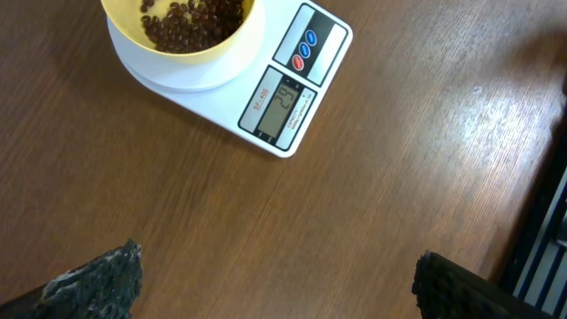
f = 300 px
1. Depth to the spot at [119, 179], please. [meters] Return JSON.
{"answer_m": 0.293}
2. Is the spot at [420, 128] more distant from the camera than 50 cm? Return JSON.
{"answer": false}
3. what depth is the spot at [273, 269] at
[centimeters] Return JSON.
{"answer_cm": 29.8}
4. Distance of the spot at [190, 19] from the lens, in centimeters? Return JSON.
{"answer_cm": 26.1}
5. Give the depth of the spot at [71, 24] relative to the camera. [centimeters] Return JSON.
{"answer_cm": 29.9}
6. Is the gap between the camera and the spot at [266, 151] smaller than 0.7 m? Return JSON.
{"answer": true}
